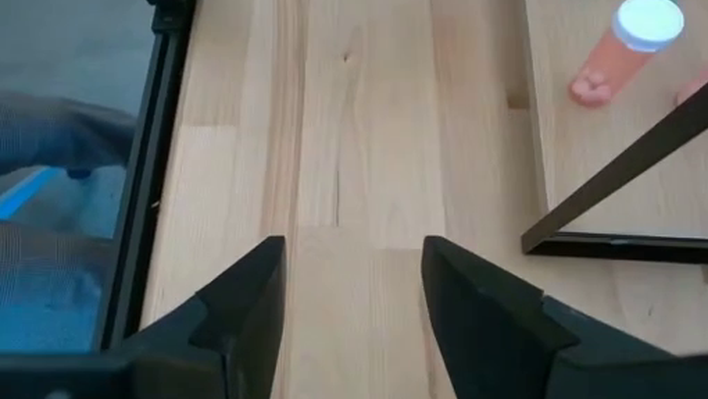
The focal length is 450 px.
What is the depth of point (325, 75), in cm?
33.3
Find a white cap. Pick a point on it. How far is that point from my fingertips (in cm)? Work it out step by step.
Where the fingertips would meet: at (361, 255), depth ≈ 10.9 cm
White cap: at (647, 21), depth ≈ 19.8 cm
Ahead = object depth - fingertip depth = 19.8 - 10.9 = 8.9 cm
Right of the fingertips ≈ 13.5 cm
Down from the fingertips ≈ -8.8 cm
Straight-line distance = √(ahead² + right² + down²) = √(8.9² + 13.5² + (-8.8)²) = 18.4 cm
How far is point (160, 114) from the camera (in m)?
0.336
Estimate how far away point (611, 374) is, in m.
0.051
